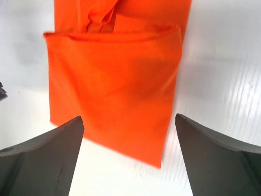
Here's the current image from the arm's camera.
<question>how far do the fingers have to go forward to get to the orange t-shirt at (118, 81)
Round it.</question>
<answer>9 centimetres.</answer>
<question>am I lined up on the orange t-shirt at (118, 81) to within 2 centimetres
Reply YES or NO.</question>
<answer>NO.</answer>
